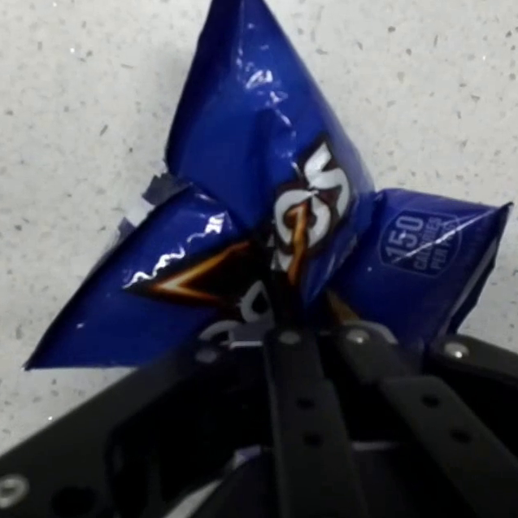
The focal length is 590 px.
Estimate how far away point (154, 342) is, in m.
0.154
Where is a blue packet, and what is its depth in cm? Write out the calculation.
Position in the image: (407, 285)
Edge pixels: (365, 234), (482, 287)
Apparent size = √((482 − 365)² + (287 − 234)²) = 128 px
Actual size ≈ 3.3 cm
Distance = focal length × actual size ÷ apparent size = 590 × 3.3 ÷ 128 = 15.2 cm
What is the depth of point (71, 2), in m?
0.185
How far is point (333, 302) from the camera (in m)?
0.152
